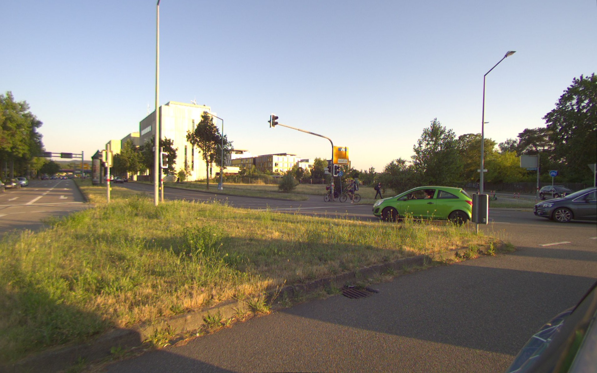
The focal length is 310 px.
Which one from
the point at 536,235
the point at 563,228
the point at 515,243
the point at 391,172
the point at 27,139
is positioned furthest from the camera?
the point at 27,139

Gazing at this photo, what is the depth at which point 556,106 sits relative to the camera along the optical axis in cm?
5636

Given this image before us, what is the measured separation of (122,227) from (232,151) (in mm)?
36339

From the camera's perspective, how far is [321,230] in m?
7.81

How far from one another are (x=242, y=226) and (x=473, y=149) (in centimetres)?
8209

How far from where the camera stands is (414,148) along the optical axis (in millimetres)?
31801

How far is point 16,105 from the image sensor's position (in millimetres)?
45390

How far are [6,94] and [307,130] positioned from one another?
4923 centimetres

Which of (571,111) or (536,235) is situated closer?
(536,235)

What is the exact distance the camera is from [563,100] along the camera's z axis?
53130 mm

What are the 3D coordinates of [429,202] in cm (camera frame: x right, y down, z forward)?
(522, 73, 1191)

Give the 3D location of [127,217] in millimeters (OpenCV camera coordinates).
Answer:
(-5445, 1091, 10096)

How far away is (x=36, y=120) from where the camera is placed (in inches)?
1917

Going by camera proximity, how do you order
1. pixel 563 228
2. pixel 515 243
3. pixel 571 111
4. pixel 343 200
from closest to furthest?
pixel 515 243, pixel 563 228, pixel 343 200, pixel 571 111

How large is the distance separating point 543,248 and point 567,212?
28.1ft

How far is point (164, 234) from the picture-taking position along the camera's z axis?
7.20m

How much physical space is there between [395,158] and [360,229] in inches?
1014

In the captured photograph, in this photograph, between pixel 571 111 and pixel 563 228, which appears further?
pixel 571 111

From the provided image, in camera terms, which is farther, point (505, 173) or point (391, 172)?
point (505, 173)

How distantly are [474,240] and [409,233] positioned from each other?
141 cm

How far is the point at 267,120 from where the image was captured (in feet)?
71.0

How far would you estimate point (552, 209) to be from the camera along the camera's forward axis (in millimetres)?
13590

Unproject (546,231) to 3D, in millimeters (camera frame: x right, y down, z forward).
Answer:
(8199, 1504, 10031)
